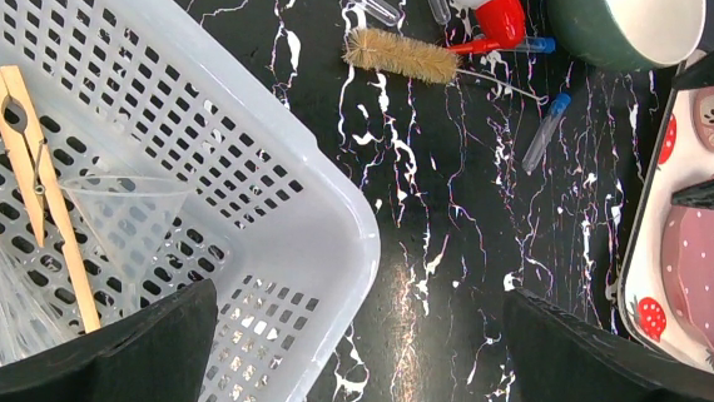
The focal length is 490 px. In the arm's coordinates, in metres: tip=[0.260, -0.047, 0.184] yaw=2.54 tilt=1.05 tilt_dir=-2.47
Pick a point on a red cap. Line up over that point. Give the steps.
Red cap: at (500, 16)
Going straight down, the gripper lands at: (245, 291)
Error right in the image ≈ 0.183 m
Error up in the image ≈ 0.211 m
Image right, in the arm's axes = (cos(yaw), sin(yaw)) = (cos(2.54), sin(2.54)) = (-0.824, 0.566)
Image up, in the arm's axes = (-sin(yaw), cos(yaw)) = (-0.566, -0.824)
Move = error right · image right + error up · image up = 0.183 · (-0.824, 0.566) + 0.211 · (-0.566, -0.824) = (-0.270, -0.070) m
New position = tip + move = (0.260, -0.047) + (-0.270, -0.070) = (-0.010, -0.117) m
Length of the move = √((-0.270)² + (-0.070)²) = 0.279 m
Lined up before moving (within 0.02 m)? 0.279 ≥ 0.02, so no
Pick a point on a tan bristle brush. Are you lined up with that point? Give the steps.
Tan bristle brush: at (372, 48)
Going straight down, the gripper lands at: (245, 291)
Error right in the image ≈ 0.084 m
Error up in the image ≈ 0.169 m
Image right, in the arm's axes = (cos(yaw), sin(yaw)) = (cos(2.54), sin(2.54)) = (-0.824, 0.566)
Image up, in the arm's axes = (-sin(yaw), cos(yaw)) = (-0.566, -0.824)
Move = error right · image right + error up · image up = 0.084 · (-0.824, 0.566) + 0.169 · (-0.566, -0.824) = (-0.165, -0.092) m
New position = tip + move = (0.260, -0.047) + (-0.165, -0.092) = (0.095, -0.139) m
Length of the move = √((-0.165)² + (-0.092)²) = 0.189 m
Lined up (within 0.02 m)? 0.189 ≥ 0.02, so no
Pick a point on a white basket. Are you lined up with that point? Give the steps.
White basket: at (135, 90)
Going straight down, the gripper lands at: (245, 291)
Error right in the image ≈ -0.063 m
Error up in the image ≈ 0.094 m
Image right, in the arm's axes = (cos(yaw), sin(yaw)) = (cos(2.54), sin(2.54)) = (-0.824, 0.566)
Image up, in the arm's axes = (-sin(yaw), cos(yaw)) = (-0.566, -0.824)
Move = error right · image right + error up · image up = -0.063 · (-0.824, 0.566) + 0.094 · (-0.566, -0.824) = (-0.001, -0.113) m
New position = tip + move = (0.260, -0.047) + (-0.001, -0.113) = (0.259, -0.160) m
Length of the move = √((-0.001)² + (-0.113)²) = 0.113 m
Lined up (within 0.02 m)? 0.113 ≥ 0.02, so no
